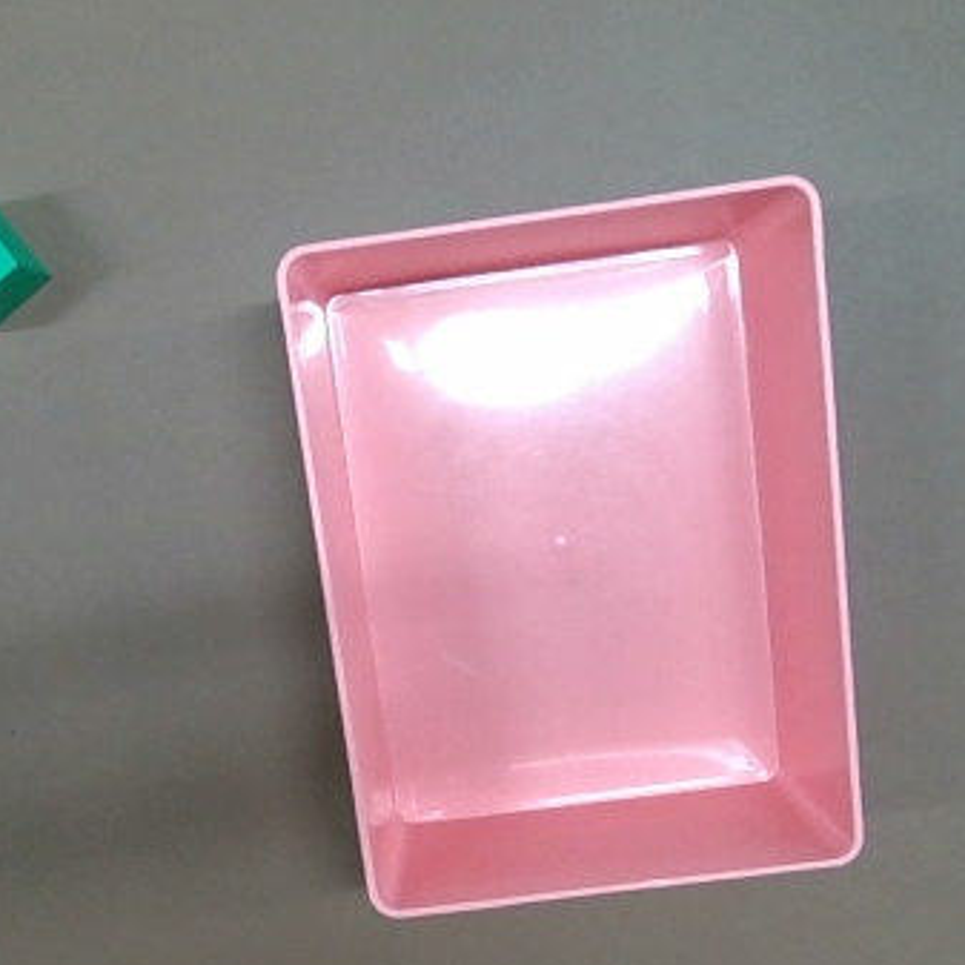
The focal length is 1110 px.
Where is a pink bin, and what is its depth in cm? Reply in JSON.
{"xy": [568, 408], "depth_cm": 59.5}
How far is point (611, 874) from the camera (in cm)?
55.2
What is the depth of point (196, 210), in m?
0.583
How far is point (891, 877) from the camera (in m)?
0.638
